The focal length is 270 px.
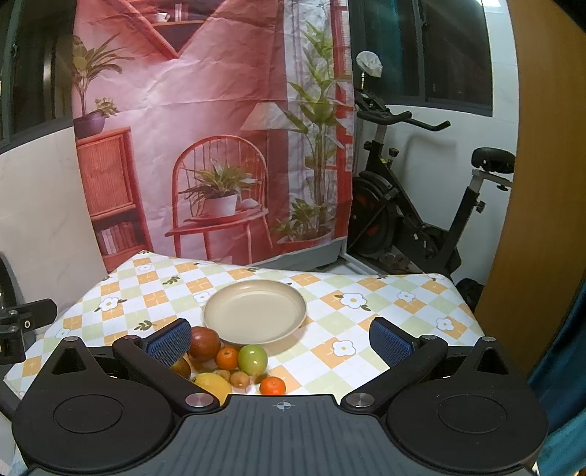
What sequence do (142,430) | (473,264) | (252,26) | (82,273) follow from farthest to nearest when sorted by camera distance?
1. (473,264)
2. (82,273)
3. (252,26)
4. (142,430)

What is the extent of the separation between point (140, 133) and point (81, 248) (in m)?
0.672

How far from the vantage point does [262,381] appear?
1.196 ft

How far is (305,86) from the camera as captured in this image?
1051 millimetres

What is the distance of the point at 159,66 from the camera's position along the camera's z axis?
731 mm

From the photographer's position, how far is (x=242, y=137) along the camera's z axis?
101.9 cm

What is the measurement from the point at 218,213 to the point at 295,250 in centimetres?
46.8

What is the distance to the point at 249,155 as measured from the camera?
1068 mm

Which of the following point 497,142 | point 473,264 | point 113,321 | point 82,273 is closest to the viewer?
point 113,321

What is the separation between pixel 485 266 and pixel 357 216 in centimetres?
80.4

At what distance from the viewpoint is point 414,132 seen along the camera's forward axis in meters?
1.339

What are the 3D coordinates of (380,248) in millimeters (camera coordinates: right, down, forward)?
(567, -44, 1486)

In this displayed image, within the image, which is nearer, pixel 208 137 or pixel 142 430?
pixel 142 430

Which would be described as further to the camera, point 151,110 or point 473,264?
point 473,264

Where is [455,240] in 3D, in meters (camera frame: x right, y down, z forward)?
(0.784, -0.069, 1.046)

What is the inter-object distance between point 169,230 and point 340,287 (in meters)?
0.729

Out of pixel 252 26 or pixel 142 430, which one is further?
pixel 252 26

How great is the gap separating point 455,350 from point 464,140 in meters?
1.477

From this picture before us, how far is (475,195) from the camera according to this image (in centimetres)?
90.6

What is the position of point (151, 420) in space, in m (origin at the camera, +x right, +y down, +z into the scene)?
(-0.028, 0.035, 0.046)

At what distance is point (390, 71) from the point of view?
147.8 centimetres

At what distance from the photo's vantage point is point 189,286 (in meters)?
0.631

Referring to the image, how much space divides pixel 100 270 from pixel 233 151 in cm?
87.9
